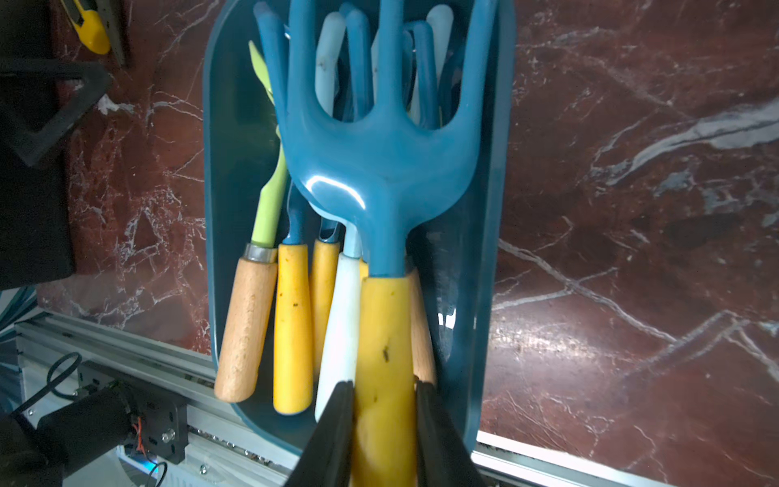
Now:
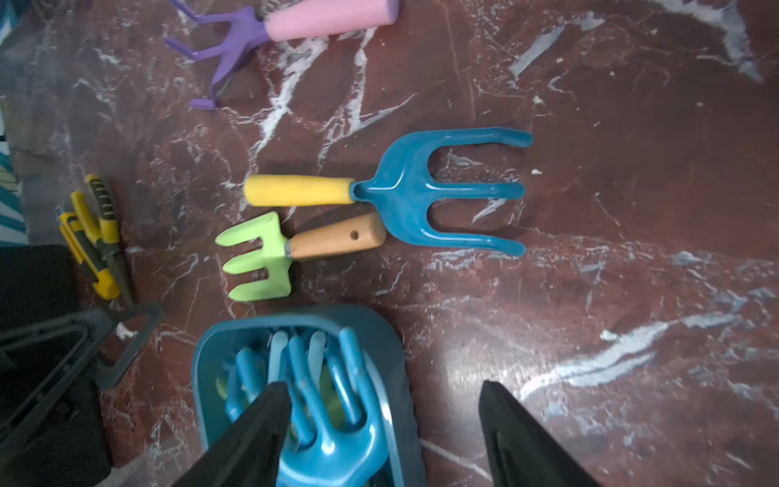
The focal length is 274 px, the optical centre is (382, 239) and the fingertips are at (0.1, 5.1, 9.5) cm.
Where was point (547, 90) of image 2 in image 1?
out of view
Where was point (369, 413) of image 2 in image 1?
[465, 101]
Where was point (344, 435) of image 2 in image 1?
[413, 126]
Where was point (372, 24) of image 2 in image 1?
out of view
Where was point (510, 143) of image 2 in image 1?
out of view
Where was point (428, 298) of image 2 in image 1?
[537, 34]
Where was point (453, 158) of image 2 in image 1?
out of view
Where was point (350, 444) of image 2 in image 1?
[421, 140]
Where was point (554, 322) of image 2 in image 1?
[716, 58]
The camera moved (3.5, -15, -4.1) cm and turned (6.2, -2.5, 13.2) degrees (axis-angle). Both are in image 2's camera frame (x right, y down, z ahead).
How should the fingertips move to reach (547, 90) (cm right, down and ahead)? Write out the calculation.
Match in image 1: out of view, so can't triangulate
Depth by eye ≈ 16.5 cm
Right of the camera ≈ 10.0 cm
Down from the camera ≈ -8.4 cm
Offset = (right, down, depth) - fingertips = (10.0, -8.4, 16.5) - (0.1, 5.1, 9.5) = (9.9, -13.5, 7.0) cm
Would the fingertips close on that exact spot? no
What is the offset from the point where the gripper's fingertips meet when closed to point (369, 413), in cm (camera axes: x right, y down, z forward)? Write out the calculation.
Match in image 1: (465, 101)
Lens distortion: small
With the camera's turn undone = (465, 101) rotated by (-6.2, 2.5, -13.2) degrees = (444, 119)
Shift in y = 119 - 413 = -294 px
Pixels from centre = 119 - 239 = -120 px
Depth = (focal length × move down - pixels from centre × move ahead) / shift = (274 × (-15) - (-120) × (-4.1)) / (-294) = (-4110 - 492) / (-294) = -4602 / (-294) = 15.7 cm
Right of the camera ≈ -0.7 cm
Down from the camera ≈ 9.4 cm
Offset = (right, down, depth) - fingertips = (-0.7, 9.4, 15.7) - (0.1, 5.1, 9.5) = (-0.8, 4.3, 6.2) cm
Would the fingertips close on that exact spot? no
